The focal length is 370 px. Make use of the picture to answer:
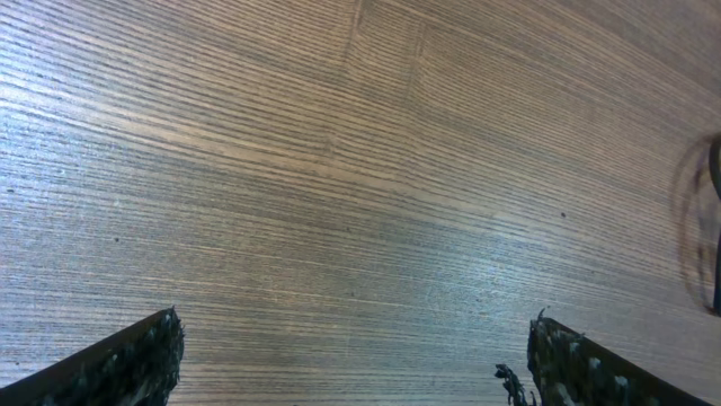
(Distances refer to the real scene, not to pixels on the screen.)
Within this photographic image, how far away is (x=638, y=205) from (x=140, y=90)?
1.022ft

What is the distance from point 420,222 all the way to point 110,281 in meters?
0.141

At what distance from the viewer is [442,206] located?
0.198m

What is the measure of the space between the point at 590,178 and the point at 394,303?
6.30 inches

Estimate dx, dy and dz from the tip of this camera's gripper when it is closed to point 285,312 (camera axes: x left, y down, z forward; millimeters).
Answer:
(34, 16, 73)

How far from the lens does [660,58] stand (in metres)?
0.267

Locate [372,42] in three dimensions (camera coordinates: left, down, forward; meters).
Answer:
(-0.006, -0.081, 0.183)

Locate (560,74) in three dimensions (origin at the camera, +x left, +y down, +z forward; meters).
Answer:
(-0.126, -0.082, 0.230)

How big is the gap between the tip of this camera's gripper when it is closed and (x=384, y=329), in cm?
9.7

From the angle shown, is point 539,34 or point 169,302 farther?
point 539,34

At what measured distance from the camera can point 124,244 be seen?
0.145m

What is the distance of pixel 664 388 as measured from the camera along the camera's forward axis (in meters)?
0.061

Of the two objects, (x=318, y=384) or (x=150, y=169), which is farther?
(x=318, y=384)

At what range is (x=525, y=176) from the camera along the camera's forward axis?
220mm

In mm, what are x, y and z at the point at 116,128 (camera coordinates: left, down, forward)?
(97, -30, 144)

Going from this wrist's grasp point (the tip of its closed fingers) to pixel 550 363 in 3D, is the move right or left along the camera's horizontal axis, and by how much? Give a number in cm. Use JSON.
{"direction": "right", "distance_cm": 4.6}

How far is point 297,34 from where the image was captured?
0.557 feet

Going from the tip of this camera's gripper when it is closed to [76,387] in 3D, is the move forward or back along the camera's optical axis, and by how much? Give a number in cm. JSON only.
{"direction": "back", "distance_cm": 3.4}

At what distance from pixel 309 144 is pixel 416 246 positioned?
0.249ft

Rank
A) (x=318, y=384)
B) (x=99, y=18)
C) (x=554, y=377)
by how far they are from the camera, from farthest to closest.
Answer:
(x=318, y=384) > (x=99, y=18) > (x=554, y=377)

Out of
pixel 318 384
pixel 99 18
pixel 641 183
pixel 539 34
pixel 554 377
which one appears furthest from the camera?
pixel 641 183

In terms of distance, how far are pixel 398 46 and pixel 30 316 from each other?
195 mm

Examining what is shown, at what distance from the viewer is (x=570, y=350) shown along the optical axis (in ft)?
0.259

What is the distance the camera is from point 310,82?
0.564 ft

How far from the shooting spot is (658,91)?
0.266m

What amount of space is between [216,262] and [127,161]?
54 millimetres
